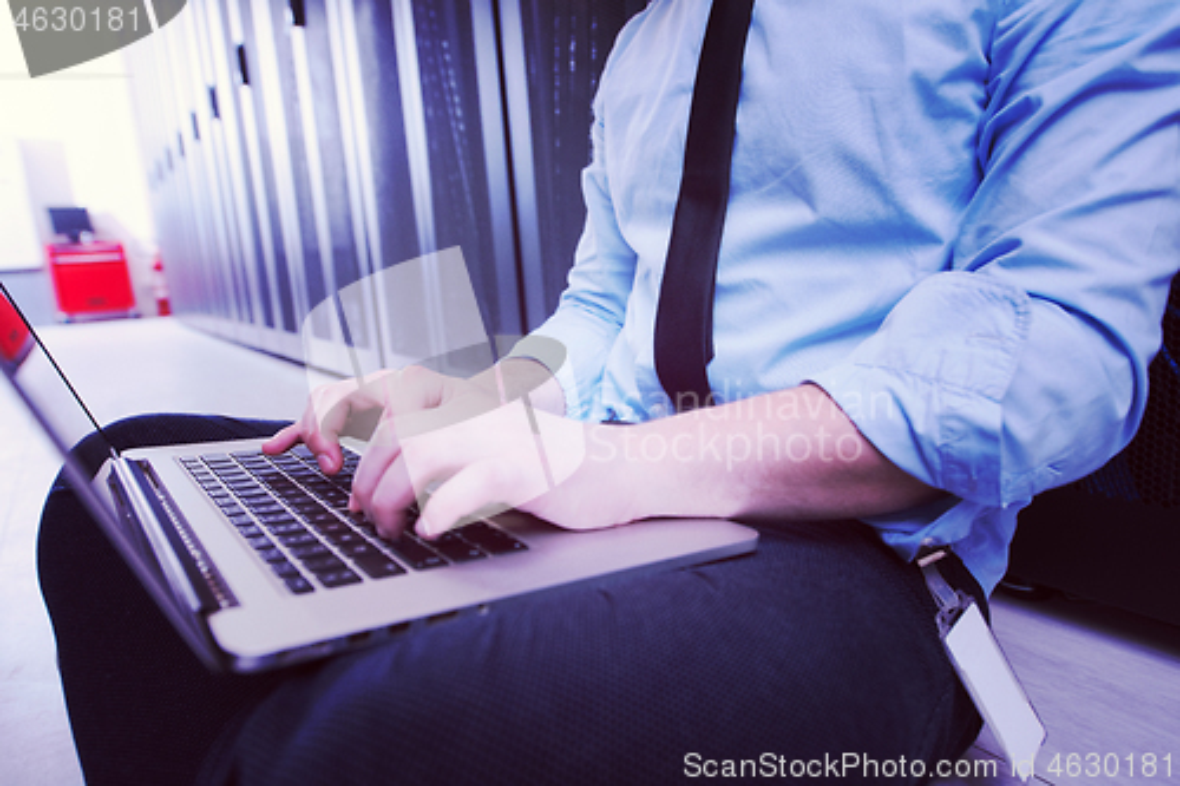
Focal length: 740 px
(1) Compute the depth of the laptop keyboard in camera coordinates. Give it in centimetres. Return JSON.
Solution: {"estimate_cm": 40.9}
